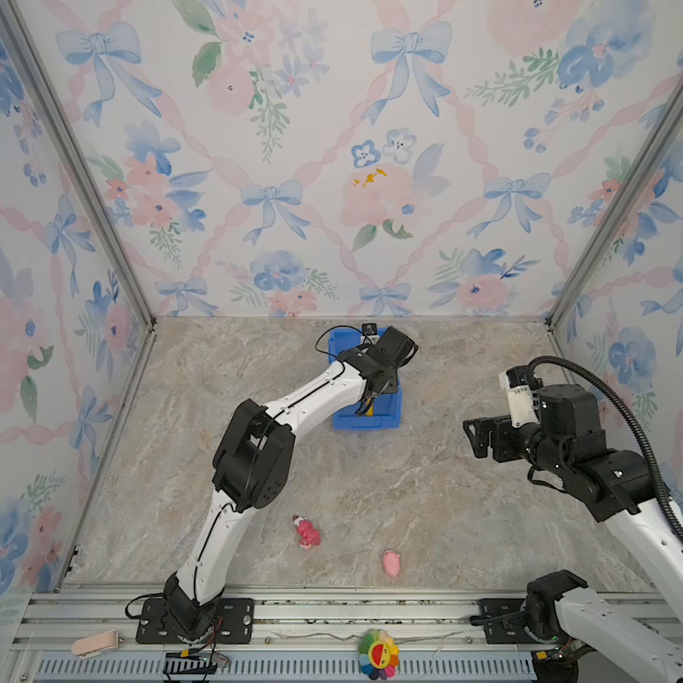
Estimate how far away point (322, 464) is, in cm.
94.9
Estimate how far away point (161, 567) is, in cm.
81.7
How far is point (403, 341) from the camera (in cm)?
75.1
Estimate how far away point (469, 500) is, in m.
0.897
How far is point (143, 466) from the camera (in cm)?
94.7
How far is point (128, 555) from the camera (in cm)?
82.9
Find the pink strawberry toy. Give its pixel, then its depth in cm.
(308, 536), 81.8 cm
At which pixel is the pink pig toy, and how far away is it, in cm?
(391, 560), 80.8 cm
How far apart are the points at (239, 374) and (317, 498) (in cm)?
39.1
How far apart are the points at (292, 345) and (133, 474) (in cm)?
49.9
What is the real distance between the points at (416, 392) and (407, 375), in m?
0.056
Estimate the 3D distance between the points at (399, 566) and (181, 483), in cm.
48.5
